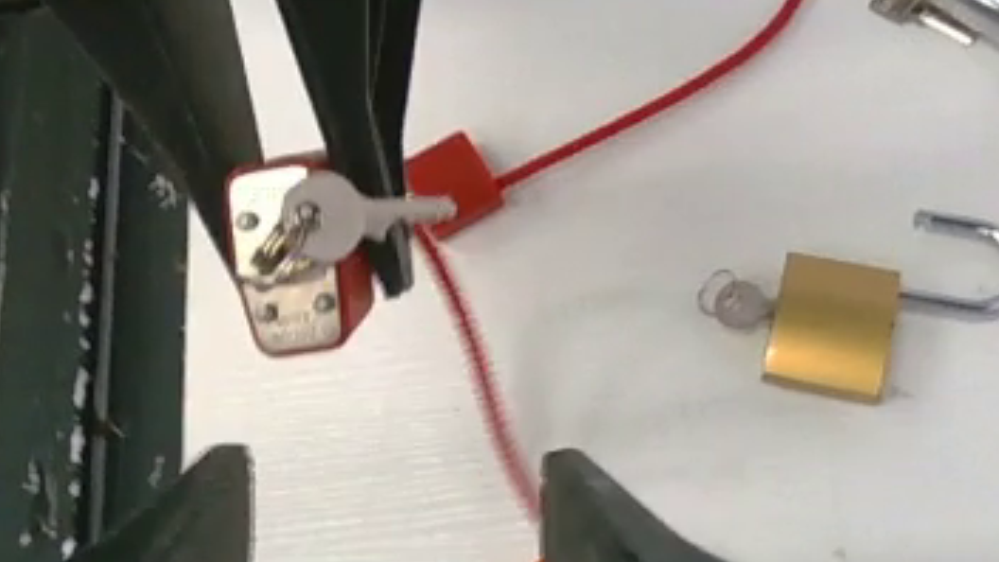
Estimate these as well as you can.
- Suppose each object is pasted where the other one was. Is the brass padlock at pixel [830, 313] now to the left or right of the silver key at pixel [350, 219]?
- Left
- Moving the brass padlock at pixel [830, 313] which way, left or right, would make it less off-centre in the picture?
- Left
